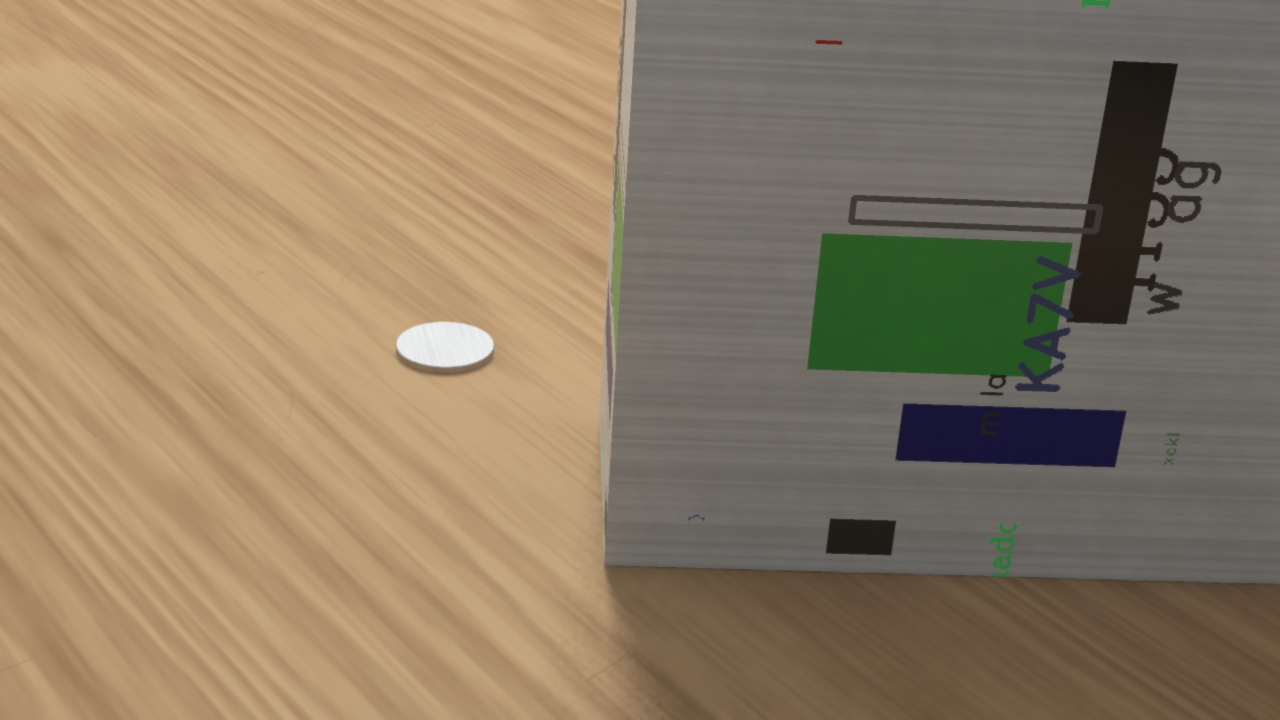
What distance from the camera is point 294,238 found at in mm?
511

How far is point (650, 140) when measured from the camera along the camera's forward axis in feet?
1.107

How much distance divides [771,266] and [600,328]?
0.129 metres

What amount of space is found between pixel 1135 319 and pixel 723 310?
0.078 meters

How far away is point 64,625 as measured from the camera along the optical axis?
353 mm

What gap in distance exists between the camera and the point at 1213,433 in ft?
1.214

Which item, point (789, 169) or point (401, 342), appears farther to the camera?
point (401, 342)

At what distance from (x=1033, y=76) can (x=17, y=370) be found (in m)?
0.243

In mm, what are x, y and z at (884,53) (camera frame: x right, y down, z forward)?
(43, -54, 331)

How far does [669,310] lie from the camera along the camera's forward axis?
0.353 m

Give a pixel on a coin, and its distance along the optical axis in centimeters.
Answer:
[444,347], 45.6 centimeters

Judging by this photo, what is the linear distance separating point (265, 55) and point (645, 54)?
13.36 inches

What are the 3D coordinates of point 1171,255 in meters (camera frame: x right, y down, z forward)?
(0.099, -0.019, 0.352)

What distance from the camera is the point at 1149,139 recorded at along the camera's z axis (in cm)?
34.1

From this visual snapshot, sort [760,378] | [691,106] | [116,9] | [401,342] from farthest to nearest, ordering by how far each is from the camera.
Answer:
[116,9], [401,342], [760,378], [691,106]

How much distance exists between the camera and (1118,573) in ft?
1.262

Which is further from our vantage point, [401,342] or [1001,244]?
[401,342]

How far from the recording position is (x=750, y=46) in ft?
1.082
